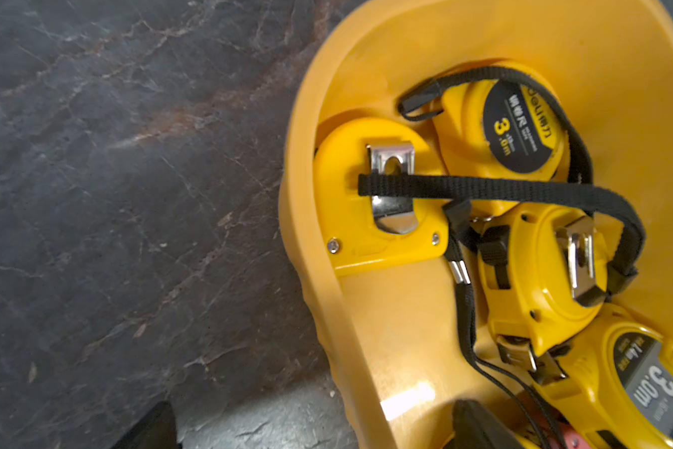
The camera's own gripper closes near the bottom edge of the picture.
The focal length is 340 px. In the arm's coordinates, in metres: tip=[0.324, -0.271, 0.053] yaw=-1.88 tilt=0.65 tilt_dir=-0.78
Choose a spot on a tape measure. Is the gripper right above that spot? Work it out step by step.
Tape measure: pixel (626, 389)
Spot straight below the gripper: (278, 380)
Error right in the image ≈ 0.128 m
Error up in the image ≈ -0.002 m
Image right, in the arm's axes = (cos(yaw), sin(yaw)) = (cos(-1.88), sin(-1.88)) = (-0.304, -0.953)
Image up, in the arm's axes = (-sin(yaw), cos(yaw)) = (0.953, -0.304)
Move = error right · image right + error up · image up = 0.128 · (-0.304, -0.953) + (-0.002) · (0.953, -0.304) = (-0.041, -0.121) m
Goal = tip + move = (0.324, -0.271) + (-0.041, -0.121) = (0.283, -0.392) m
Length of the move = √((-0.041)² + (-0.121)²) = 0.128 m
Lined up (within 0.02 m)? 0.128 ≥ 0.02, so no
